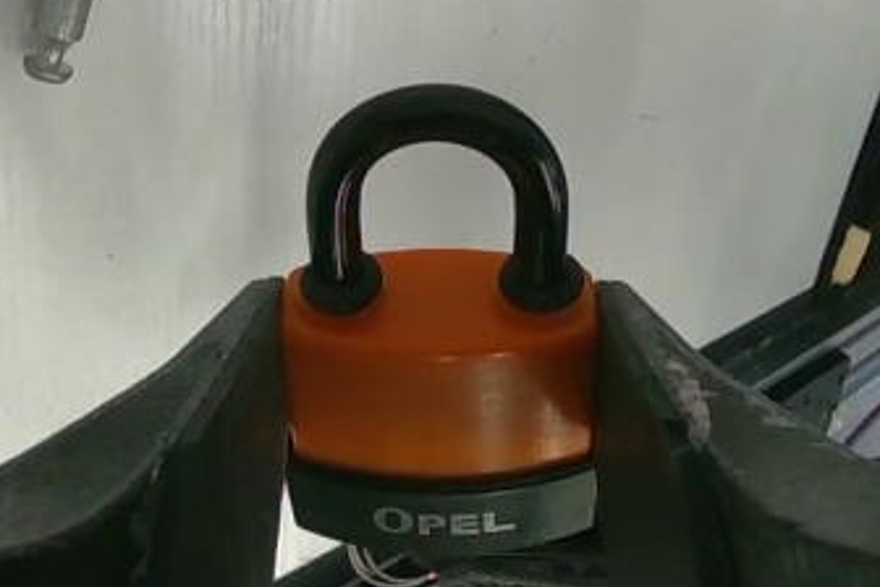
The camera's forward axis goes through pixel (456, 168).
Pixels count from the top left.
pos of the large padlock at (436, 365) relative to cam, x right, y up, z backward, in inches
(-0.1, -0.9, -4.8)

